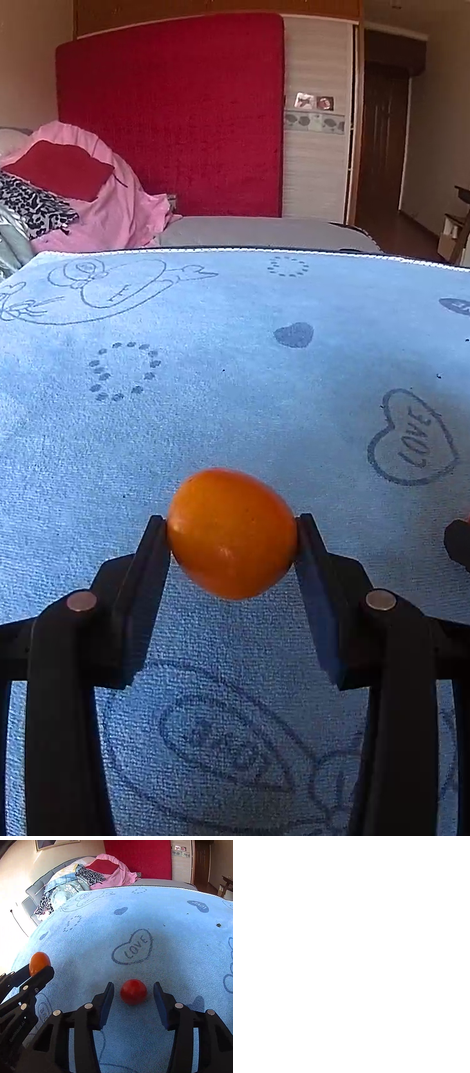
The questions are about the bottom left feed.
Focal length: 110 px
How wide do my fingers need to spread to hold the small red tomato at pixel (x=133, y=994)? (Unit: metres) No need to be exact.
0.03

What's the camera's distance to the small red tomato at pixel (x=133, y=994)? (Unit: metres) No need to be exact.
0.11

